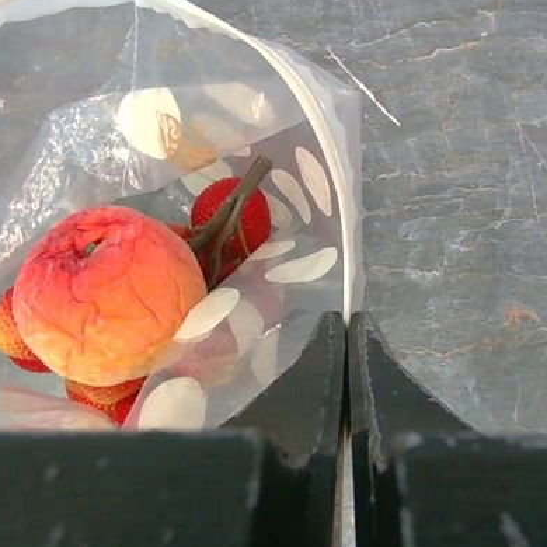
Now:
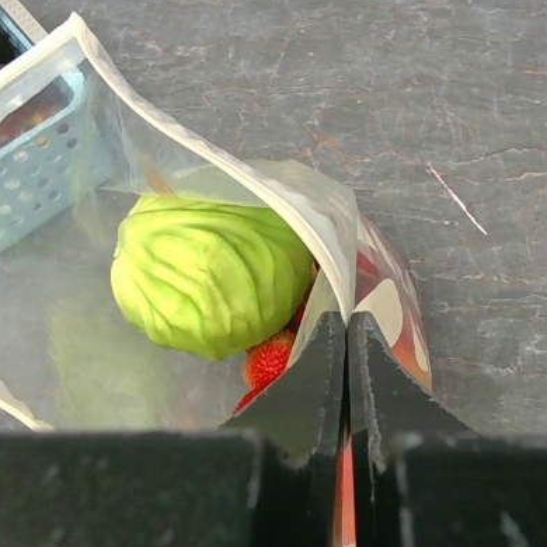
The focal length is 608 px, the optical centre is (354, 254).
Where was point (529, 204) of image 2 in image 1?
[443, 85]
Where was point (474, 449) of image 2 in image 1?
on the gripper
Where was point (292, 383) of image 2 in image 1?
on the gripper
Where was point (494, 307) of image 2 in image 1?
[414, 207]
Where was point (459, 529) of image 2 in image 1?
on the gripper
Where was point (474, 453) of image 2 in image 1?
on the gripper
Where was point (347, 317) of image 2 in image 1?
on the gripper
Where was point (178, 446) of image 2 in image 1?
on the gripper
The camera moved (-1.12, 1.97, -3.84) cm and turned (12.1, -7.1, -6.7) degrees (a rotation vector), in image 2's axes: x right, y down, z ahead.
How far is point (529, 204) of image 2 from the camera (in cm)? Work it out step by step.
Same point in image 1: (443, 85)
Lens distortion: small
Without the rotation = (443, 85) rotated by (-12.1, 7.1, 6.7) degrees = (529, 230)
Disparity in y = 230 - 204 = 26 px
Pixels from centre = 230 - 254 = -24 px
Depth = (focal length · move down - pixels from centre · move ahead) / disparity = (608 · 1.97 - (-24) · (-3.84)) / 26 = (1197.76 - 92.16) / 26 = 1105.6 / 26 = 42.5 cm
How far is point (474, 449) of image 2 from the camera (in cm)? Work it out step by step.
Same point in image 1: it moves with the camera, so can't triangulate
Depth by eye ≈ 3.3 cm
